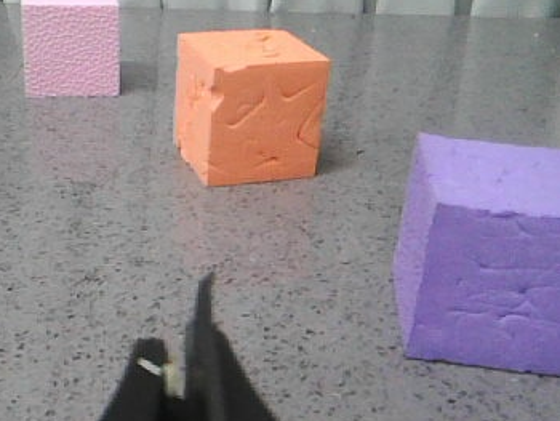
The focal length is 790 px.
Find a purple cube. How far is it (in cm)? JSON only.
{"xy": [512, 245], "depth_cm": 24.4}
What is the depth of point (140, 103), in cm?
49.9
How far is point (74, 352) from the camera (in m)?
0.265
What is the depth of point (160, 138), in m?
0.443
